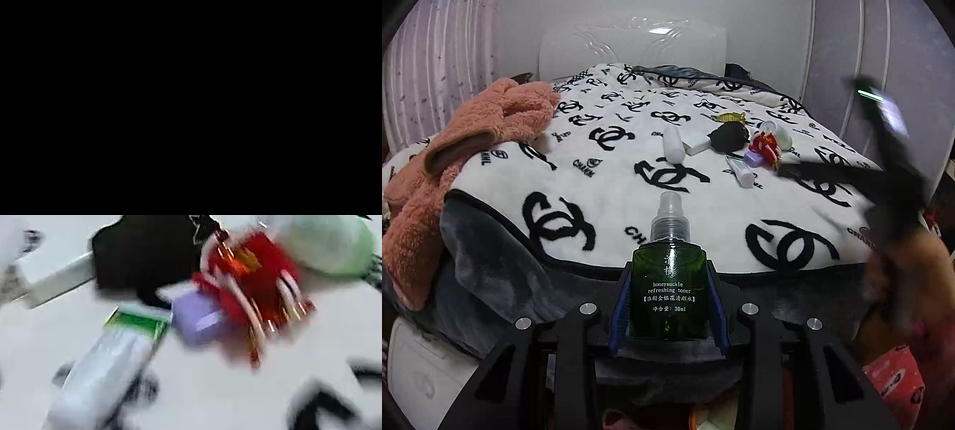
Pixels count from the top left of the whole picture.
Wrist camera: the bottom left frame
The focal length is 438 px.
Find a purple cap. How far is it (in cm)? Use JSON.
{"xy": [200, 316], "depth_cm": 24.4}
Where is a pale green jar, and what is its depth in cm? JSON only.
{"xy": [320, 235], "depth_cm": 23.2}
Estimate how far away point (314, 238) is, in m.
0.232
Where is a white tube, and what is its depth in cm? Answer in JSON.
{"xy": [108, 373], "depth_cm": 21.7}
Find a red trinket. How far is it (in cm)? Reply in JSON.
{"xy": [256, 284], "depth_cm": 22.6}
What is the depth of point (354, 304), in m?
0.241
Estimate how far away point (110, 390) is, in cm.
21.1
